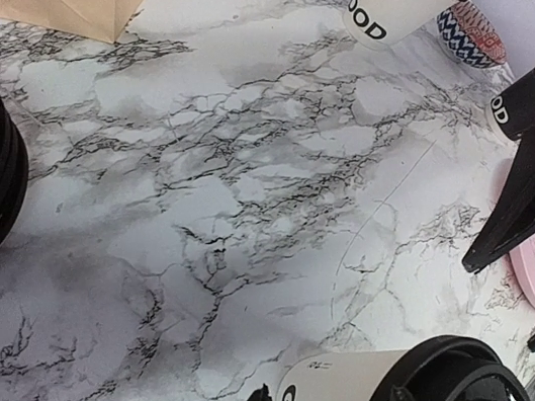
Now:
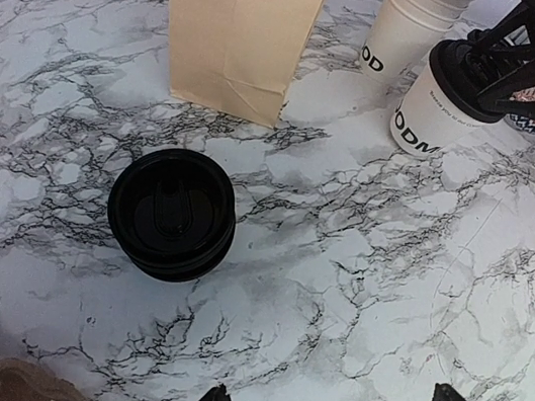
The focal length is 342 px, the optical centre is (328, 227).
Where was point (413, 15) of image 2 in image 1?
out of view
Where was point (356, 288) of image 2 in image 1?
[213, 265]
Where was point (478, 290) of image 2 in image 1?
[403, 260]
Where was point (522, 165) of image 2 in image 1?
[462, 103]
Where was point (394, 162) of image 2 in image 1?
[284, 84]
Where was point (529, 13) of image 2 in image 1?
moved
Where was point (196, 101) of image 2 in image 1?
[22, 19]
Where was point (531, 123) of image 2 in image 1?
[476, 52]
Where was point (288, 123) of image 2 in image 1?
[136, 35]
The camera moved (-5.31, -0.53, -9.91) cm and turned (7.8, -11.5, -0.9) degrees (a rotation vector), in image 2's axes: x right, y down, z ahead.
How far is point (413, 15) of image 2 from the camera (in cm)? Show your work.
Same point in image 1: out of view, so can't triangulate
Estimated depth ≈ 29.8 cm
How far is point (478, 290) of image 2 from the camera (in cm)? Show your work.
Same point in image 1: (403, 260)
Lens distortion: too large to triangulate
Estimated depth ≈ 34.0 cm
